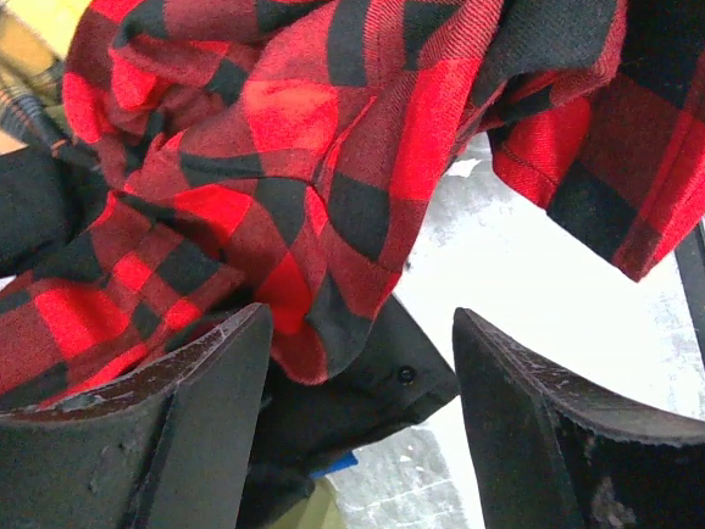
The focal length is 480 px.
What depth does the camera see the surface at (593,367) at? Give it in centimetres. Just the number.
31.8
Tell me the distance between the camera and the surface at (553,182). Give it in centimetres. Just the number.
17.5
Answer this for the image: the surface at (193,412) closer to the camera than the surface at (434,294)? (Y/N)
Y
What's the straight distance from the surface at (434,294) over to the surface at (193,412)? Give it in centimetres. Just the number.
25.6
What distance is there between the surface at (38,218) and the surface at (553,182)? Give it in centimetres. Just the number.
29.4
